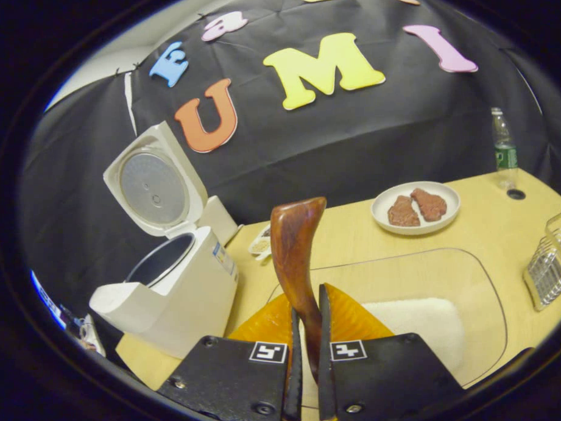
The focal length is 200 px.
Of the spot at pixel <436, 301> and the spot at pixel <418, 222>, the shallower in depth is the spot at pixel <436, 301>.
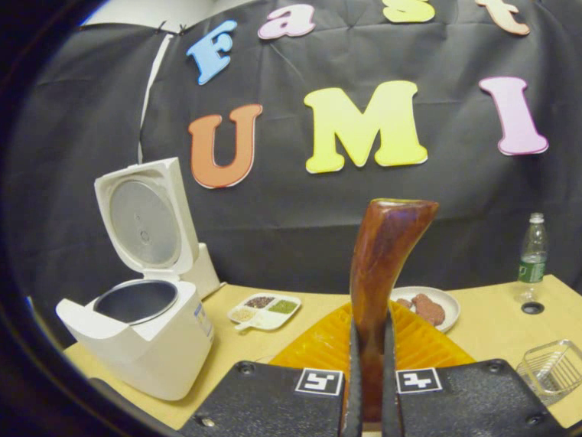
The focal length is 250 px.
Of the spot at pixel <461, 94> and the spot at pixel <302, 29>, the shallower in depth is the spot at pixel <461, 94>.
